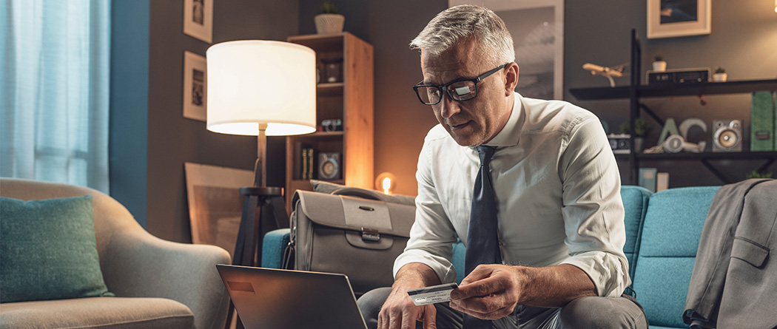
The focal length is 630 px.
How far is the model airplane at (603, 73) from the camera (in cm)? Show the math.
Endpoints: (582, 67), (624, 69)
Actual span ≈ 25.4 cm
Apparent span = √((624 − 582)² + (69 − 67)²) = 42 px
Depth = focal length × actual span / apparent span = 630 × 25.4 / 42 = 381.0 cm
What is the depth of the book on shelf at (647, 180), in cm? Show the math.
Endpoints: (652, 167), (652, 192)
Actual span ≈ 14.1 cm
Apparent span = 192 − 167 = 25 px
Depth = focal length × actual span / apparent span = 630 × 14.1 / 25 = 355.3 cm
